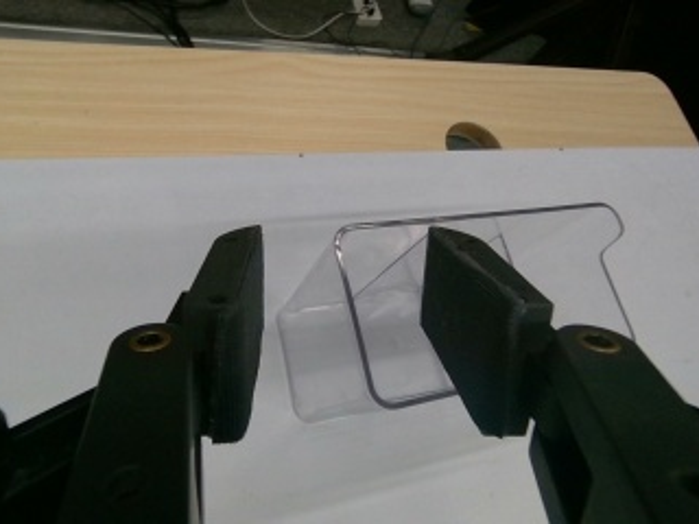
closer: the spot at pixel column 20, row 461 or the spot at pixel column 424, row 173 = the spot at pixel column 20, row 461
the spot at pixel column 409, row 193 depth estimate = 11.9 inches
the spot at pixel column 427, row 215 z distance from camera = 11.9 inches
the spot at pixel column 274, row 208 distance from viewpoint = 10.6 inches
more remote of the spot at pixel column 103, row 302 and the spot at pixel column 660, row 108 = the spot at pixel column 660, row 108
est. distance the spot at pixel column 274, row 208 to the spot at pixel column 424, row 173 = 4.1 inches
